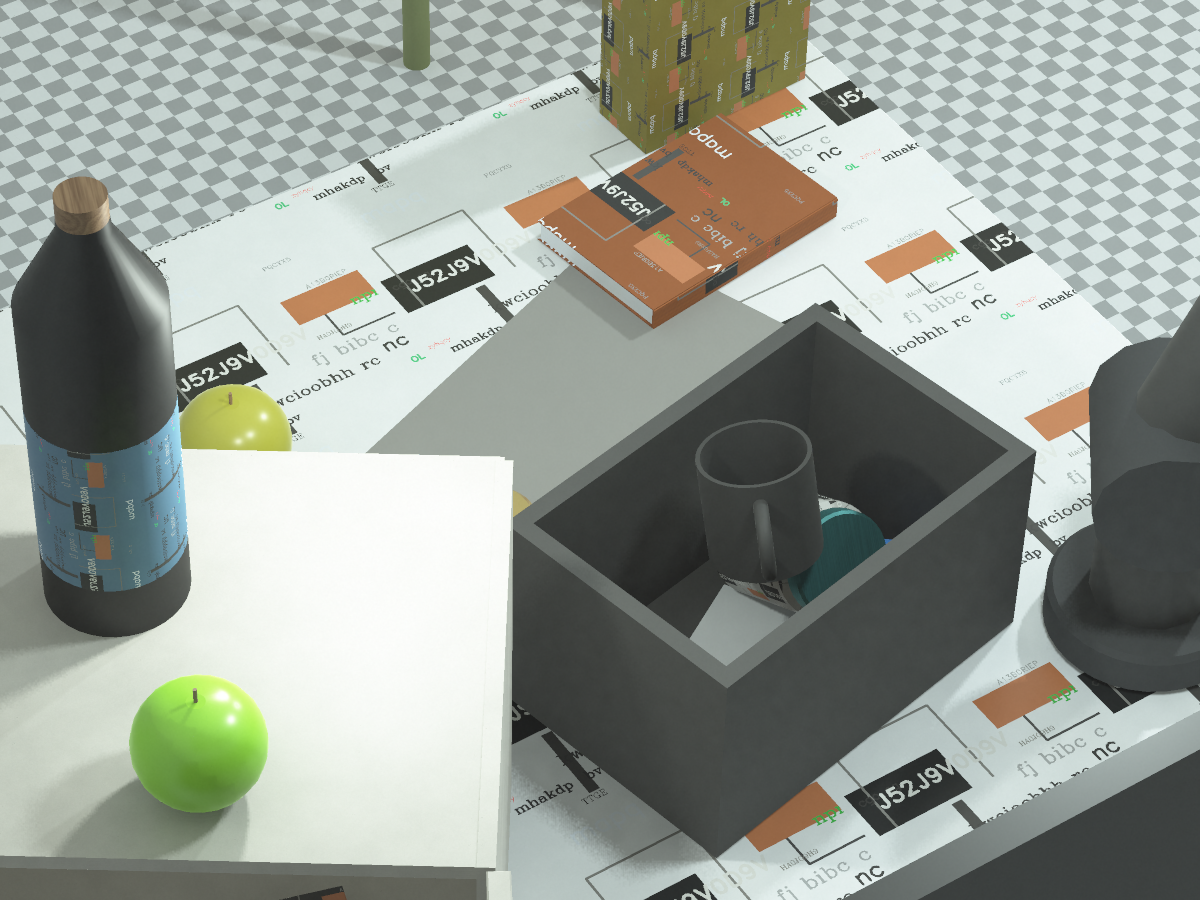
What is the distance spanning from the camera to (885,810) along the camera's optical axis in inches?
107.24

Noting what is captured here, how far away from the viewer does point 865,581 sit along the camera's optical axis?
2.64 m

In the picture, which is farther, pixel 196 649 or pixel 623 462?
pixel 623 462

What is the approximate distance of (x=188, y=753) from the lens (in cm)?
226.7

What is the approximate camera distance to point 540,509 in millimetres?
2675

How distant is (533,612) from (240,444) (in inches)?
11.21

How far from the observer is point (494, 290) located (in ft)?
10.07

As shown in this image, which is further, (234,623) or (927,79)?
(927,79)

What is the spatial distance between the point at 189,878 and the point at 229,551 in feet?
0.98

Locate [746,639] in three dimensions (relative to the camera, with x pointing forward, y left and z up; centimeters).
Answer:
(281.5, -10.1, -13.1)

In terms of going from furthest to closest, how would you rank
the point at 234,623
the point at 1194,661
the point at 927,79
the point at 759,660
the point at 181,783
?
1. the point at 927,79
2. the point at 1194,661
3. the point at 759,660
4. the point at 234,623
5. the point at 181,783

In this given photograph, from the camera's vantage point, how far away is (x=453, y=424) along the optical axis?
9.737 feet

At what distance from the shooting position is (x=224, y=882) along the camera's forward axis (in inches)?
104.62

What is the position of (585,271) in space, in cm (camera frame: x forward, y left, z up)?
(308.1, 1.1, 13.5)

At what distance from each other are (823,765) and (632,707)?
0.499ft

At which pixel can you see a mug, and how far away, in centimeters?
[759, 501], 265.2 centimeters

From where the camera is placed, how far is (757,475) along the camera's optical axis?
273.5 cm

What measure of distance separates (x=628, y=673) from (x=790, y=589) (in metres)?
0.16
